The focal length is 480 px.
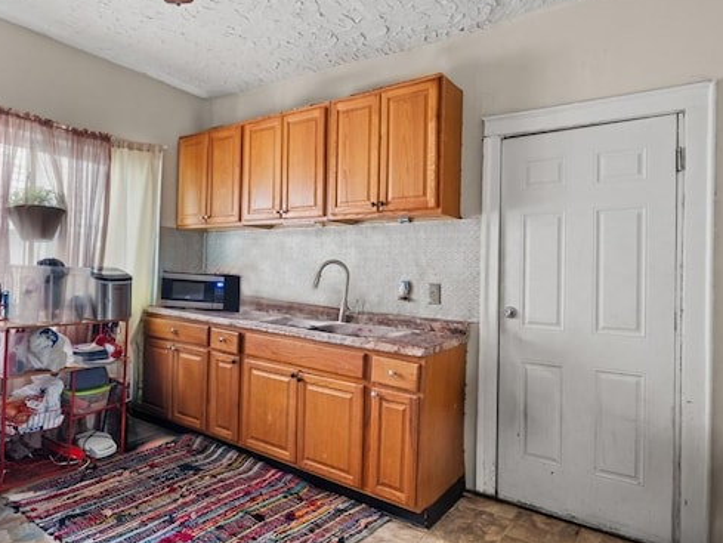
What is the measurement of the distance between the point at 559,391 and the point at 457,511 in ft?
2.62

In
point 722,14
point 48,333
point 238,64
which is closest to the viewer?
point 722,14

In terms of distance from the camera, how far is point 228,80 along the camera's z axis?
11.5 feet

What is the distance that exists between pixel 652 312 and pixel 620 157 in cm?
73

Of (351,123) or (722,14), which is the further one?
(351,123)

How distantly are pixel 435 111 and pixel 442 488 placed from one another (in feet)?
6.33

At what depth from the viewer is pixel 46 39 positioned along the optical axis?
9.35 feet

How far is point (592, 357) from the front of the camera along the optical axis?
2.38 metres

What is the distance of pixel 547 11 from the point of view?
250cm

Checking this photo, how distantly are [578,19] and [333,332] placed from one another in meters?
2.12

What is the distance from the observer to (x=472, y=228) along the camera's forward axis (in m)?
2.73

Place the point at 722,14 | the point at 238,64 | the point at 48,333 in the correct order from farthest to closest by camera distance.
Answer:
the point at 238,64, the point at 48,333, the point at 722,14

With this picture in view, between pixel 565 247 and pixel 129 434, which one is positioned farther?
pixel 129 434

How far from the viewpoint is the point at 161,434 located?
10.7 ft

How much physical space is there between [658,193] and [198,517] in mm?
2595

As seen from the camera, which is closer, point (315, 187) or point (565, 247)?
point (565, 247)

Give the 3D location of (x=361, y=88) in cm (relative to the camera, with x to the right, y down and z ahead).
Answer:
(0, -119, 312)

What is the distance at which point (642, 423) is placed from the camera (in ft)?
7.42

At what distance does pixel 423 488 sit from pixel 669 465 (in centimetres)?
108

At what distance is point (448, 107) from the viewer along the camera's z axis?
2.61 metres

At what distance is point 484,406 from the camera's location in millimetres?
2625

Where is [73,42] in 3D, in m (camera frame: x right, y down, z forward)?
(-1.81, -1.44, 2.92)

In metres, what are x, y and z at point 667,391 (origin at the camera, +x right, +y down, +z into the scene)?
(1.35, 0.53, 2.20)
